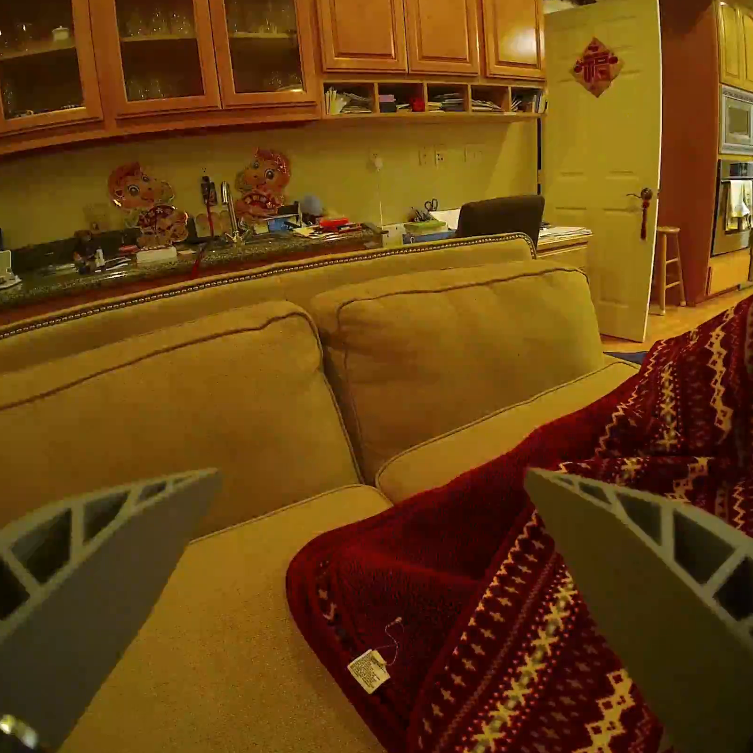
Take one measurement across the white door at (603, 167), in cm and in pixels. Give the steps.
Real size ≈ 70.9 cm
Endpoints: (541, 166), (660, 168)
Size in the image = √((660 - 541)² + (168 - 166)²) = 119 px
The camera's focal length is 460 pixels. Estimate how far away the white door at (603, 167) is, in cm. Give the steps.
Distance = focal length · real size / size in the image = 460 · 70.9 / 119 = 274.1 cm
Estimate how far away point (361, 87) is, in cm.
197.9
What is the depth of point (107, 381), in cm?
60.3
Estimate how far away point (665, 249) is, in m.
3.05
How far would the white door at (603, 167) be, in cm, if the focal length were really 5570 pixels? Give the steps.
Distance = focal length · real size / size in the image = 5570 · 70.9 / 119 = 3318.6 cm
